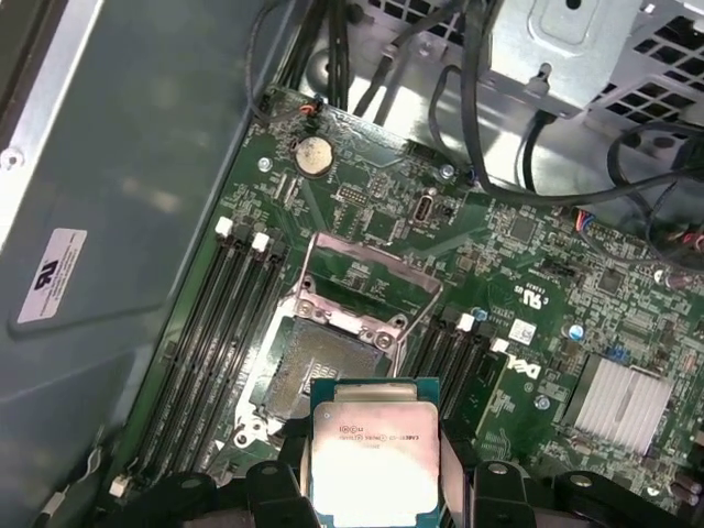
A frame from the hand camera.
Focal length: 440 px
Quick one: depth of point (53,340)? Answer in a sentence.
Its depth is about 14.6 centimetres.
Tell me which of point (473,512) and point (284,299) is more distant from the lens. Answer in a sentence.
It would be point (284,299).
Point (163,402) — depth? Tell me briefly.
Approximately 24.2 centimetres.
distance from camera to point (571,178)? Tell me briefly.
Roughly 26.0 centimetres from the viewpoint.
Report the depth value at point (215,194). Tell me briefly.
Depth: 23.7 centimetres.
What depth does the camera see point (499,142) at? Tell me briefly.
25.9 centimetres.
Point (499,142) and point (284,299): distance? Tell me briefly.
Straight line: 15.7 centimetres.
